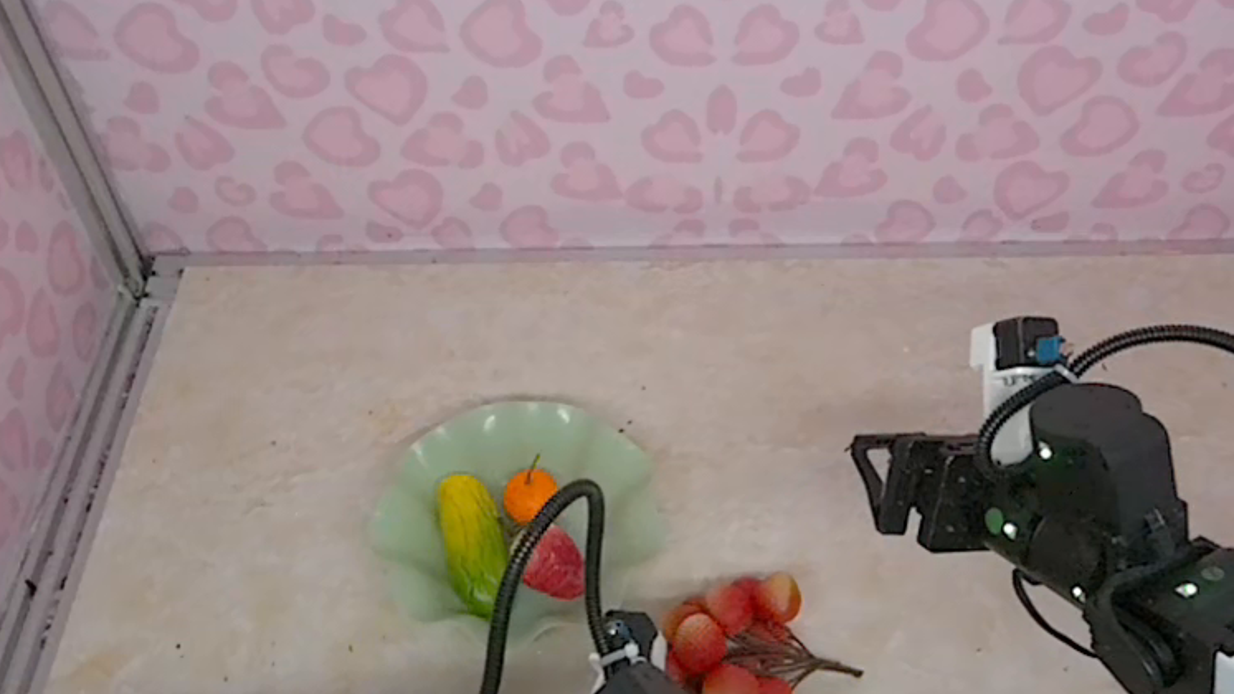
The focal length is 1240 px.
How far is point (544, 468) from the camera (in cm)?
102.9
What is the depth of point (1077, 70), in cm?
111.3
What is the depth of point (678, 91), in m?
1.127
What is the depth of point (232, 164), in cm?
118.4
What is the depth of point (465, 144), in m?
1.167
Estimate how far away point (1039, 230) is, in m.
1.260
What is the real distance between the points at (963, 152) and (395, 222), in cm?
56.3
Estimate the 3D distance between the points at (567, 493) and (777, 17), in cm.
55.9
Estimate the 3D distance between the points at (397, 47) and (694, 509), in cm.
48.2
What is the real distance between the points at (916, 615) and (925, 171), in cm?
44.7
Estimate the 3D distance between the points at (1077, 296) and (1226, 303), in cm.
14.9
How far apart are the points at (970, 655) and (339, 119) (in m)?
0.726
